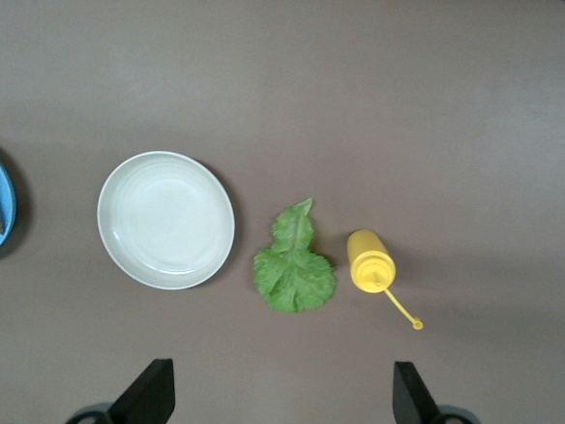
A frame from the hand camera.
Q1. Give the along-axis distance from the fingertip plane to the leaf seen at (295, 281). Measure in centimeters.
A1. Still 38.0 cm.

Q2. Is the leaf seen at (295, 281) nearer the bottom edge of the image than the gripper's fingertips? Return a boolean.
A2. False.

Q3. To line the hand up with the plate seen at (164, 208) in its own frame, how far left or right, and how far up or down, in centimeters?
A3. It's 20.0 cm left and 5.2 cm up in the gripper's frame.

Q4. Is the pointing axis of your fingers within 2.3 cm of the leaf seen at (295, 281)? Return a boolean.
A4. false

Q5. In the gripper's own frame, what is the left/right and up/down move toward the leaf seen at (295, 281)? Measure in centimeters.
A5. To line the gripper up with the leaf seen at (295, 281) in its own frame, it should move 0.9 cm left and 5.3 cm down.

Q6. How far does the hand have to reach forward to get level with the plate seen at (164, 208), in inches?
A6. It's 15.4 in.

